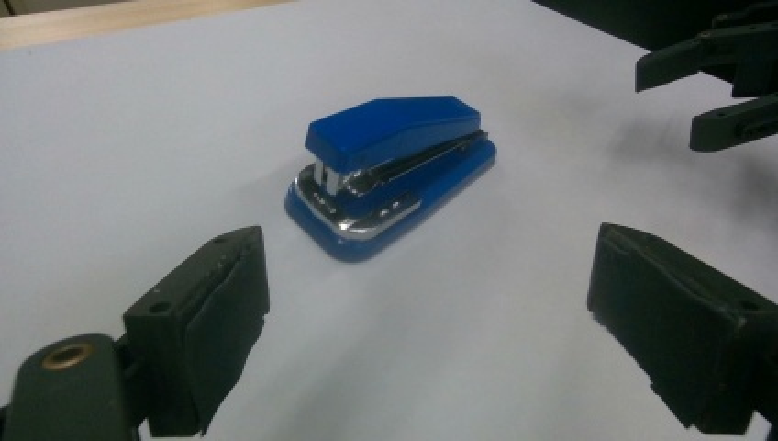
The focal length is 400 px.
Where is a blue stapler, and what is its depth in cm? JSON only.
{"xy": [400, 149], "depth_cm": 18.5}
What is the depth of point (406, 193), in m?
0.202
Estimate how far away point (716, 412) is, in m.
0.064
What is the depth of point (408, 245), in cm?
19.9
